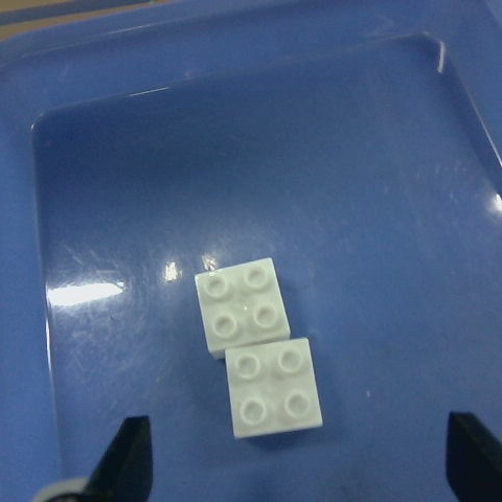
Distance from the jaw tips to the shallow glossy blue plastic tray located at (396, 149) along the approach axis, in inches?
3in
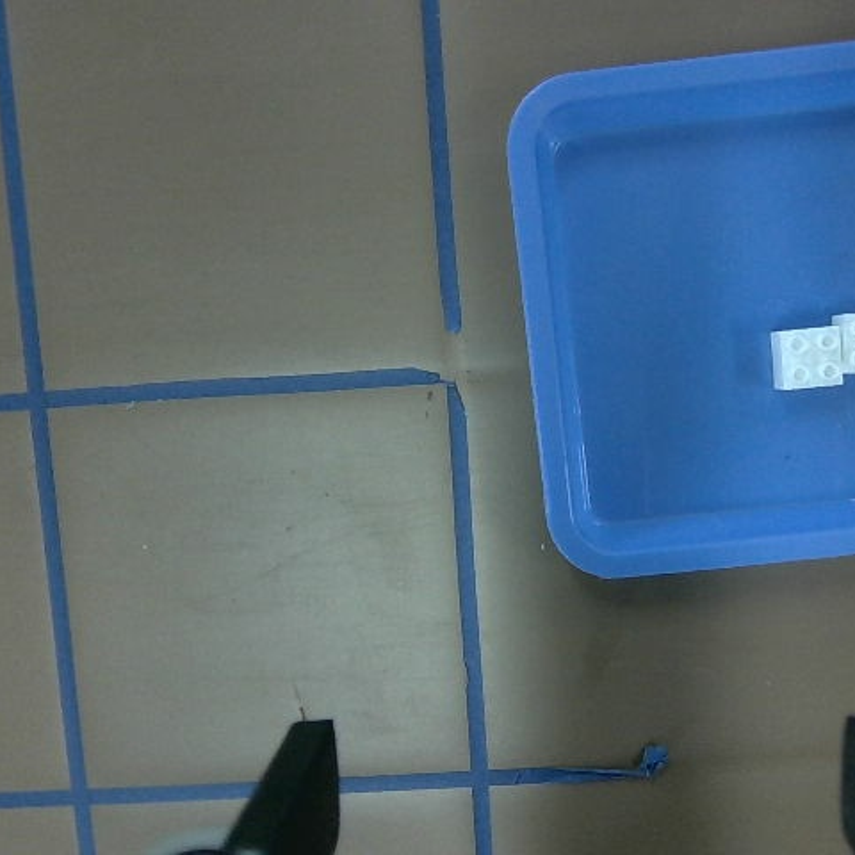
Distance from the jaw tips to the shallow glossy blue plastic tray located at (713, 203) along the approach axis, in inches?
12in
